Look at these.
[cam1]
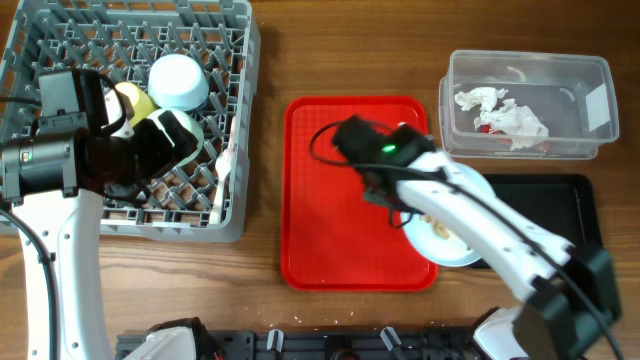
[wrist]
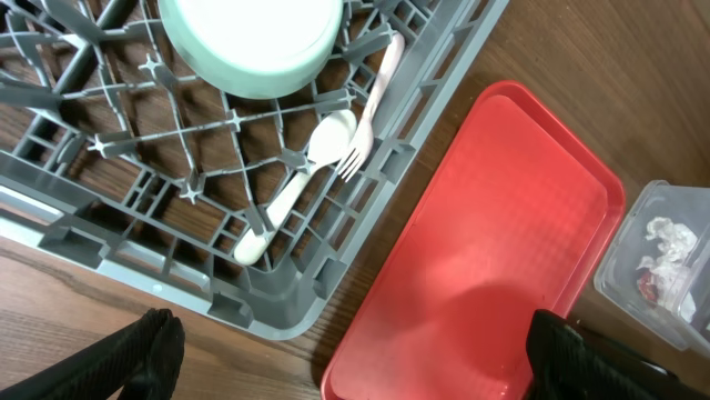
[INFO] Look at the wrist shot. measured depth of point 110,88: 243 millimetres
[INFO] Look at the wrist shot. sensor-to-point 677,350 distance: 627 millimetres
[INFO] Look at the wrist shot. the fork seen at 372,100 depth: 305 millimetres
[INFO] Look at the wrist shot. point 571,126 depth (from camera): 442 millimetres
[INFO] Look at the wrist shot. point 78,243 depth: 212 millimetres
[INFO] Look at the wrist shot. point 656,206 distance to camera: 505 millimetres
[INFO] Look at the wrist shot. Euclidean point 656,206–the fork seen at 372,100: 467 millimetres
